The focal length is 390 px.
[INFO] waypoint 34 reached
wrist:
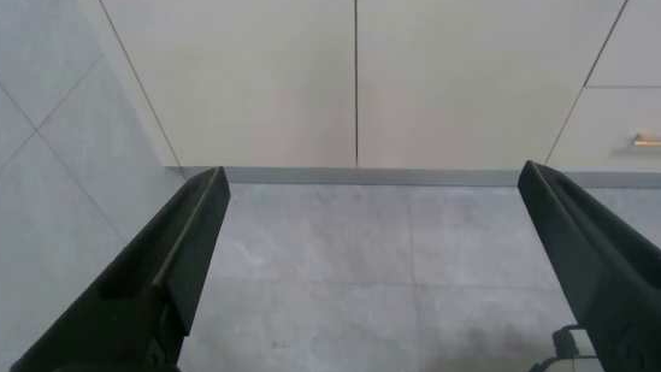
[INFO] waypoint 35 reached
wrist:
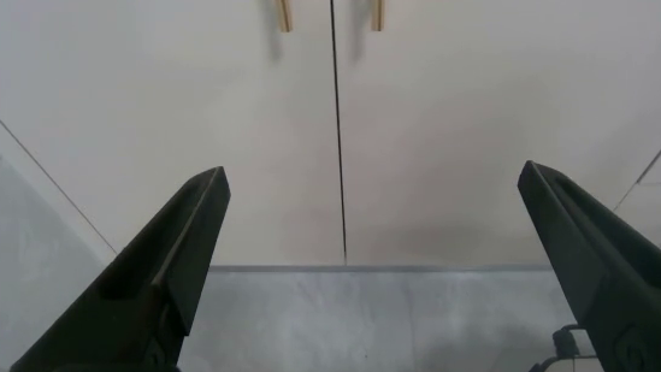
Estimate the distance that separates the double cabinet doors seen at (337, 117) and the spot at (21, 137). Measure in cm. About 40.5 cm, straight-line.
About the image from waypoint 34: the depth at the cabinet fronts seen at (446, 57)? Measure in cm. Around 69.4 cm.
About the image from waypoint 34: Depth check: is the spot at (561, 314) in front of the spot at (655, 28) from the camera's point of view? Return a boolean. false
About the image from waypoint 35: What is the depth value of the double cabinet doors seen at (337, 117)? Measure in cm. It's 46.7 cm away.
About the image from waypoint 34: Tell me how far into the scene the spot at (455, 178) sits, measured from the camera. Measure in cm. Approximately 101.8 cm.
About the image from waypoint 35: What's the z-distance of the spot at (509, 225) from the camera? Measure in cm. About 62.3 cm from the camera.
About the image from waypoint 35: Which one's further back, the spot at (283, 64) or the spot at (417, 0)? That would be the spot at (283, 64).
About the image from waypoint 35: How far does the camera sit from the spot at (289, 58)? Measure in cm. Somewhere near 40.9 cm.
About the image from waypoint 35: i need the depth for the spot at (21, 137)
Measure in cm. It's roughly 50.8 cm from the lens.
